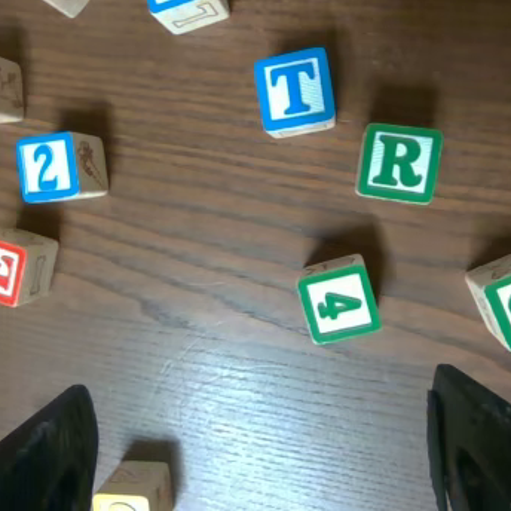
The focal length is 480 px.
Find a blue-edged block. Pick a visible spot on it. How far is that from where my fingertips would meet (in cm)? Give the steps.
Where the fingertips would meet: at (248, 418), depth ≈ 9.5 cm
Blue-edged block: at (61, 159), depth ≈ 22.2 cm
Ahead = object depth - fingertip depth = 22.2 - 9.5 = 12.7 cm
Right of the fingertips ≈ -8.6 cm
Down from the fingertips ≈ -7.3 cm
Total distance = √(ahead² + right² + down²) = √(12.7² + (-8.6)² + (-7.3)²) = 17.0 cm
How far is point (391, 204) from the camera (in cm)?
22.6
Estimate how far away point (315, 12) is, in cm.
22.2
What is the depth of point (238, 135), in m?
0.236
